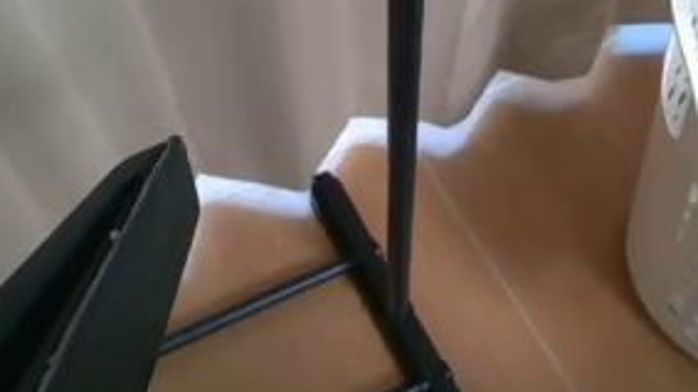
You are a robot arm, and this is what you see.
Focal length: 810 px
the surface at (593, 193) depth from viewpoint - 1016 millimetres
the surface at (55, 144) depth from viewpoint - 772 millimetres
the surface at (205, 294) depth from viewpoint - 962 millimetres
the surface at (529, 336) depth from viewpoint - 911 millimetres
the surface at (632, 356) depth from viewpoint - 890 millimetres
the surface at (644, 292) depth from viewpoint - 894 millimetres
